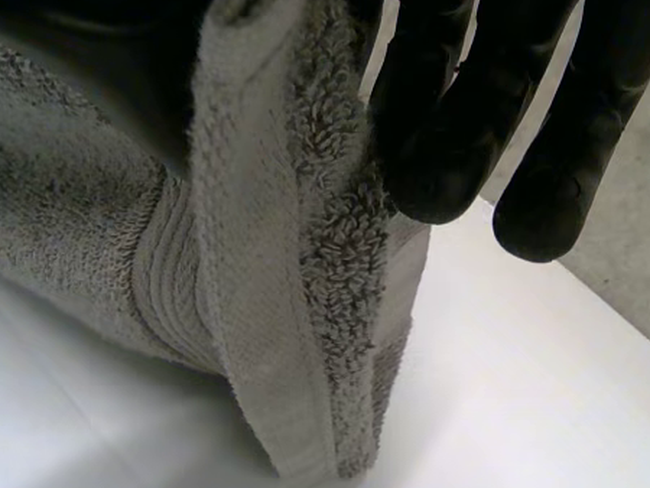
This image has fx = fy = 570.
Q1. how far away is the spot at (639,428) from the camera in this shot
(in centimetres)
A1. Around 43.0 centimeters.

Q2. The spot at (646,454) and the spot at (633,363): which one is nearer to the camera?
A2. I'd say the spot at (646,454).

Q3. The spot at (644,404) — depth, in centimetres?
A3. It's roughly 46.9 centimeters from the lens.

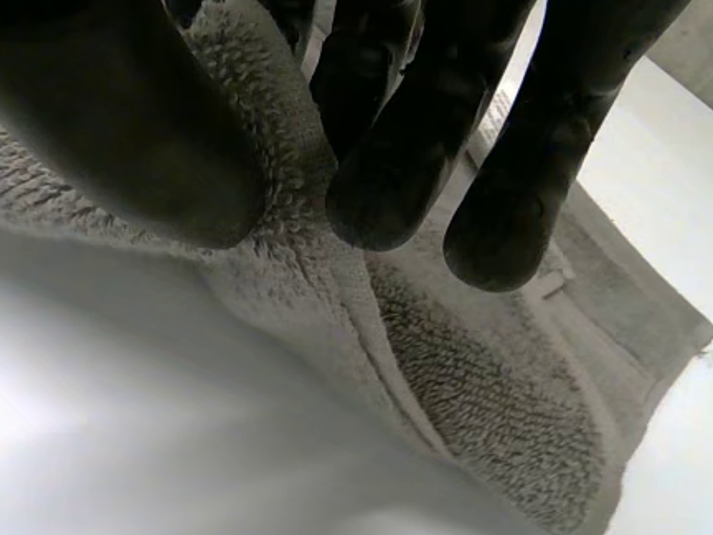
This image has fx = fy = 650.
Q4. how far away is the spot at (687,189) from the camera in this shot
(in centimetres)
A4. Around 56.9 centimeters.

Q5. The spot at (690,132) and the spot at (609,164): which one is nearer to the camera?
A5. I'd say the spot at (609,164).

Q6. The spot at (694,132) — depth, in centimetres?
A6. It's roughly 64.3 centimeters from the lens.

